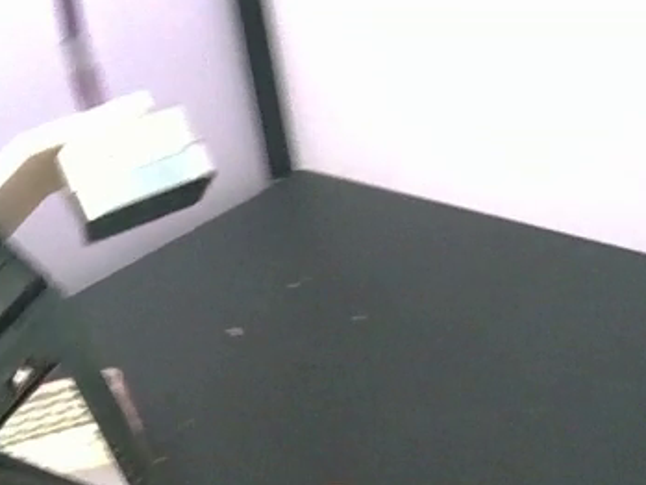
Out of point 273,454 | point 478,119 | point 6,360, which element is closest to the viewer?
point 6,360

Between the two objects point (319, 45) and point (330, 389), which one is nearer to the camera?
point (330, 389)

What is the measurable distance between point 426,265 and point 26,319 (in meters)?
0.509

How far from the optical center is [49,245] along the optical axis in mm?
758

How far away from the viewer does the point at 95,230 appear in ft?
0.666

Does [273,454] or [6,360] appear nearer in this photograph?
[6,360]

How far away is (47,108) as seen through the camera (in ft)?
2.393

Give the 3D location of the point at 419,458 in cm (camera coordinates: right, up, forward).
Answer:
(6.0, -13.6, 45.8)

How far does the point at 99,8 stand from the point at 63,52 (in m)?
0.060

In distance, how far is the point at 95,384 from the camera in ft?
0.637

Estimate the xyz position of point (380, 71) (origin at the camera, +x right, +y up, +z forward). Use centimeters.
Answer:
(5.7, 17.7, 79.4)

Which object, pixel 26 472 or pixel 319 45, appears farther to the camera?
pixel 319 45

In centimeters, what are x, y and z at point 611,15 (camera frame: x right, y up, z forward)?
(21.6, 17.0, 60.5)

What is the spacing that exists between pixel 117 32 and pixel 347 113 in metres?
0.269

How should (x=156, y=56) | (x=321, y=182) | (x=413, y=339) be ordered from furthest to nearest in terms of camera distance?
(x=321, y=182), (x=156, y=56), (x=413, y=339)

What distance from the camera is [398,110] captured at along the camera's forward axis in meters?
0.798

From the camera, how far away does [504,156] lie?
2.387 ft

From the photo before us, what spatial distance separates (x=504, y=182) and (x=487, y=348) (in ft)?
0.792

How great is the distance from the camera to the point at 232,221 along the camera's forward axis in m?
0.814

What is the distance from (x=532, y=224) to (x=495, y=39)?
6.94 inches

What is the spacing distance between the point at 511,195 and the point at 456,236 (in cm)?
7.7

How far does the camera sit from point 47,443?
505 mm

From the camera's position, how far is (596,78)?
0.633 m
